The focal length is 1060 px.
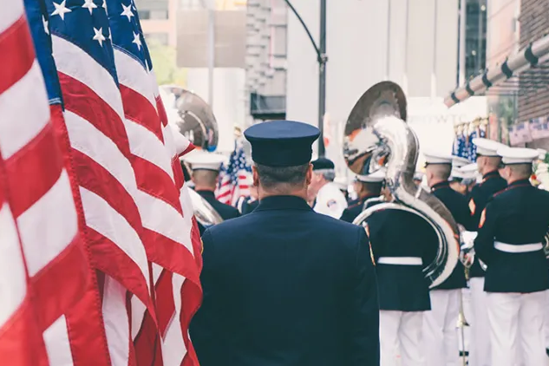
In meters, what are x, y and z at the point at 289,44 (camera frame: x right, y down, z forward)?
(0.62, -5.86, 44.73)

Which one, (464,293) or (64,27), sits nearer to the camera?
(64,27)

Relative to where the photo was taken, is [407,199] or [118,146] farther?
[407,199]

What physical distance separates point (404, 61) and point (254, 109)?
67.1 feet

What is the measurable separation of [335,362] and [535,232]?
609 cm

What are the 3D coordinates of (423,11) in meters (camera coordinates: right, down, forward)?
(5.43, -6.23, 38.38)

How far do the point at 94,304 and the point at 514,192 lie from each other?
7256 mm

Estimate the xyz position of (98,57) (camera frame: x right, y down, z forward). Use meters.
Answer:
(-0.58, -0.41, 3.48)

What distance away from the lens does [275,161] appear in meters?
4.01

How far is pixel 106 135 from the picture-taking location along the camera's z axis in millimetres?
3448

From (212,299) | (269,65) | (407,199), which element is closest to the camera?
(212,299)

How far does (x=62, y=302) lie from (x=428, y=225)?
690 cm

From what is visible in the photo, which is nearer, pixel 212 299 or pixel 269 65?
pixel 212 299

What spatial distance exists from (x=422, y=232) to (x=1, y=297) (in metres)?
7.07

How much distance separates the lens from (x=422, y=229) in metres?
8.92

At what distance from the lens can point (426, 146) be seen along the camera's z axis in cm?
2853

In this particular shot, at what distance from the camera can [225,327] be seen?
13.0 ft

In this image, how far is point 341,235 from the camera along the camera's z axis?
3984 millimetres

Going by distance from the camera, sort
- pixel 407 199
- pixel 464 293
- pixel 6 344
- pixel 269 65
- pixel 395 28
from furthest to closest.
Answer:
pixel 269 65
pixel 395 28
pixel 464 293
pixel 407 199
pixel 6 344

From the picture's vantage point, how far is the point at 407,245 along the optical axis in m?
8.89

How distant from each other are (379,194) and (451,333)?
158 centimetres

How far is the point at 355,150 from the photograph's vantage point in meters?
9.56

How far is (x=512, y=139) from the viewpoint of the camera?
2089 cm
